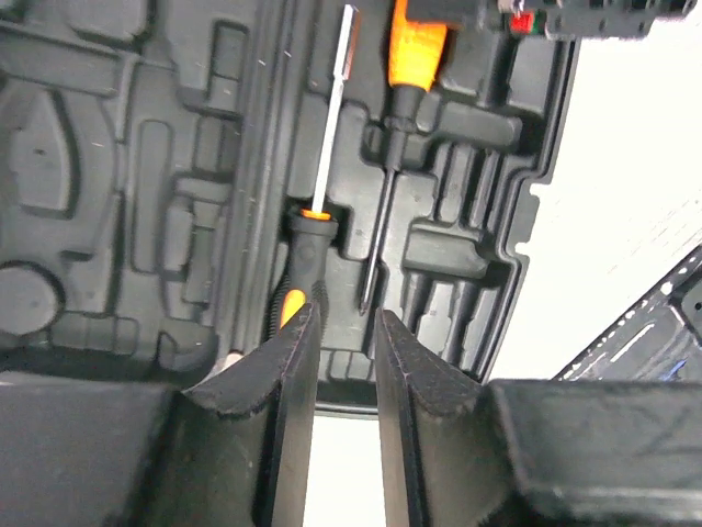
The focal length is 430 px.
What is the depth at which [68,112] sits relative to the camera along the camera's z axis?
205 millimetres

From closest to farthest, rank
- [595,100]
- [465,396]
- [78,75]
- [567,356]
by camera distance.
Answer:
[465,396] → [78,75] → [595,100] → [567,356]

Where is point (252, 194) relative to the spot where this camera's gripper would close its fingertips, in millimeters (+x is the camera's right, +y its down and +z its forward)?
(-45, -51, 59)

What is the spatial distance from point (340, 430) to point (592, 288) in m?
0.196

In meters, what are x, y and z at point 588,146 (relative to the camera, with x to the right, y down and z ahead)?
(0.149, -0.074, 0.268)

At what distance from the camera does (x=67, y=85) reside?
203mm

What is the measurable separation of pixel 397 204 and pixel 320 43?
0.087 metres

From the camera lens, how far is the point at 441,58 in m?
0.218

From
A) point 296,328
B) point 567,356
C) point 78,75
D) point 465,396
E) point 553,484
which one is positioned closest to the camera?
point 553,484

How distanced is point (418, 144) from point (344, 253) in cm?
7.1

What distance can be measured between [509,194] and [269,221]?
12.9 cm

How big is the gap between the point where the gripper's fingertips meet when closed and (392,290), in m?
0.094

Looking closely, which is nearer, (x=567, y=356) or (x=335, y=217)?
(x=335, y=217)

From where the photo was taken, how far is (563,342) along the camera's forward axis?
0.297m

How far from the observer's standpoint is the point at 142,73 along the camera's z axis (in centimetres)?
21.0

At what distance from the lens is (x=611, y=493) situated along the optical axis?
1.19 inches

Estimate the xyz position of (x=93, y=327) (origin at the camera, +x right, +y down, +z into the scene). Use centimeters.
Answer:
(-13.7, 3.3, 22.8)

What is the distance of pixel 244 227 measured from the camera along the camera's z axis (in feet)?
0.691

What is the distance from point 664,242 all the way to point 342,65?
0.249m

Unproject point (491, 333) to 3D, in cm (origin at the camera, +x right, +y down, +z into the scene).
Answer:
(8.2, 4.0, 25.0)

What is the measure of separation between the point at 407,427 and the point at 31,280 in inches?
8.69

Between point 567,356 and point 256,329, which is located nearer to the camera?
point 256,329

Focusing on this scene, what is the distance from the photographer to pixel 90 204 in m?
0.215

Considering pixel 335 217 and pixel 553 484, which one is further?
pixel 335 217

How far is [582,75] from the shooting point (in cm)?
25.7

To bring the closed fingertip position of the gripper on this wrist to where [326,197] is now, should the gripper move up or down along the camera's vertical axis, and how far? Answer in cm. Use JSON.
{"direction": "up", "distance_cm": 5.2}

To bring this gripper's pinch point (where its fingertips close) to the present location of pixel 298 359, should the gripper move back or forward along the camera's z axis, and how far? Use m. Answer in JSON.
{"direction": "back", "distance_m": 0.053}
